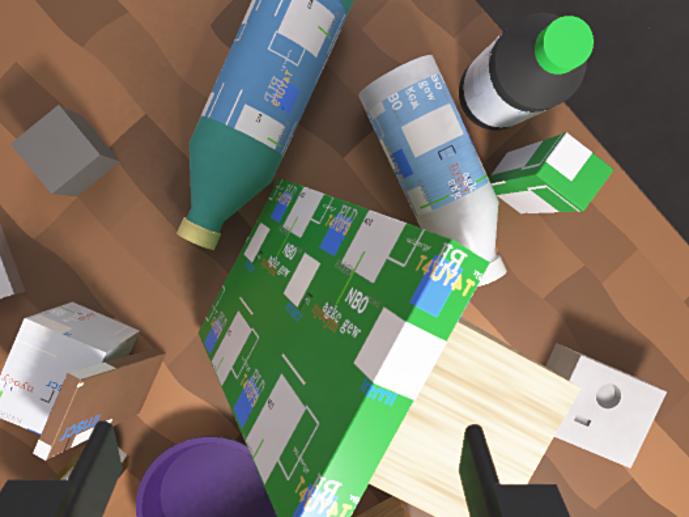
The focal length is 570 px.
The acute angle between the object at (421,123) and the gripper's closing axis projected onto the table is 63°.
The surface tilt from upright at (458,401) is 90°.
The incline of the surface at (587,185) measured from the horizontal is 0°.
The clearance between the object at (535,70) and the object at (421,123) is 1.6 centimeters.
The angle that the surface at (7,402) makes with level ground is 0°.
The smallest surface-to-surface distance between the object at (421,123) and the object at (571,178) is 0.5 centimeters.
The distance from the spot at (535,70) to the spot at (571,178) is 7.2 centimeters.
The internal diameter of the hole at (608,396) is 2.0 centimeters.
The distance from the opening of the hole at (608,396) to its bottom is 0.9 centimeters.
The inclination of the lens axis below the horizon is 85°.
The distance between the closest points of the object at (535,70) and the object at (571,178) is 1.9 centimeters.
